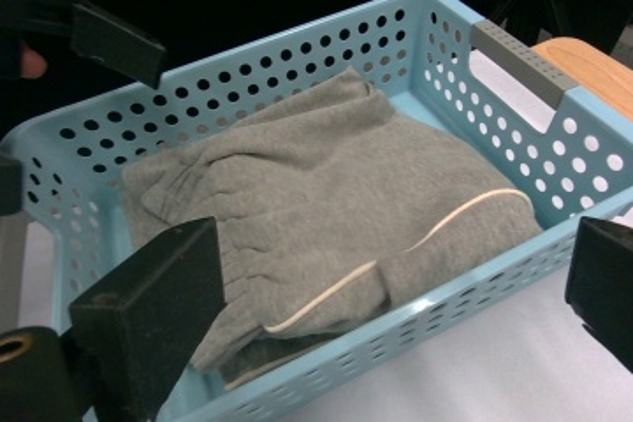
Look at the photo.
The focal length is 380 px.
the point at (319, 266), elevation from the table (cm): 5
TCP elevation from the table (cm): 12
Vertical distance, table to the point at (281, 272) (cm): 5
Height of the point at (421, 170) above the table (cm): 3
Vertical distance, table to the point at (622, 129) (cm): 8
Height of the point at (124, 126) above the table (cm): 6
